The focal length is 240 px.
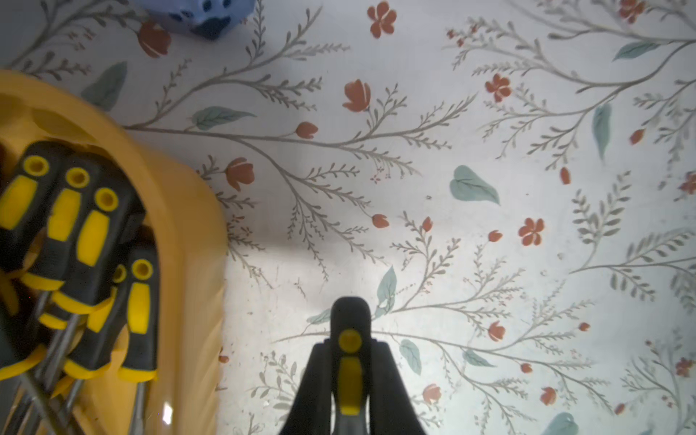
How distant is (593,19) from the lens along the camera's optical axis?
0.454ft

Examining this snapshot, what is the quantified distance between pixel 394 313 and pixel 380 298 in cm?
1.2

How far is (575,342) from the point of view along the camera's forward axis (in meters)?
0.150

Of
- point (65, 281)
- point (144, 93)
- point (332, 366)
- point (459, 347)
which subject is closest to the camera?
point (332, 366)

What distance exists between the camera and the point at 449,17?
133mm

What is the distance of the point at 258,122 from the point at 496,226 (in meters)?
0.144

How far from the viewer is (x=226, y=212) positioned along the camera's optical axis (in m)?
0.131

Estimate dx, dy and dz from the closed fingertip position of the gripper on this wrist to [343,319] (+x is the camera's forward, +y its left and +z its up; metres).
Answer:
(-0.009, 0.001, 0.017)

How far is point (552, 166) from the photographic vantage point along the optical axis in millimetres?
142

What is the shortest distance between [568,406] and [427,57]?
216mm

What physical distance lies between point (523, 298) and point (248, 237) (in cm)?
16.4

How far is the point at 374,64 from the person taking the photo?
131 millimetres

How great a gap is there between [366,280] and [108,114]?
0.512ft

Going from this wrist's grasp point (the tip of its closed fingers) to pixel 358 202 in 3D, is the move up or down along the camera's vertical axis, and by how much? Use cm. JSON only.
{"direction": "up", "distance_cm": 5.8}

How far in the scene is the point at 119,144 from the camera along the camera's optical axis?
6.5cm

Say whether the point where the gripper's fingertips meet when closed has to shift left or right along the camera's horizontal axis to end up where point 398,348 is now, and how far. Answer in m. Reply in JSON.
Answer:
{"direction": "right", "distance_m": 0.029}

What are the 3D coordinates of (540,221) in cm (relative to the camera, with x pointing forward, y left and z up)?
(14.4, -11.4, -0.2)

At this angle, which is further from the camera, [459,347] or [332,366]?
[459,347]

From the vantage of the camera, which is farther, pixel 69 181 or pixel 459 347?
pixel 459 347

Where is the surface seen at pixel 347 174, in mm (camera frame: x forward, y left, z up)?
(134, 0, 22)

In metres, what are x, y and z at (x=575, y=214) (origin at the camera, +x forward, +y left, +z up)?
(0.145, -0.136, 0.002)

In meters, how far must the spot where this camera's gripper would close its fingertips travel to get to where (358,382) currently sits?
0.026

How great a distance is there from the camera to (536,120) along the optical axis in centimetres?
14.0

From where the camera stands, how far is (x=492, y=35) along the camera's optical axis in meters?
0.135

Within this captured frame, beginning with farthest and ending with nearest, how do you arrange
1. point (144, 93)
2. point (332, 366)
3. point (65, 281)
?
point (144, 93), point (65, 281), point (332, 366)

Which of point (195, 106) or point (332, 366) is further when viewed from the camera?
point (195, 106)

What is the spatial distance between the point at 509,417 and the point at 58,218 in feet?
0.852
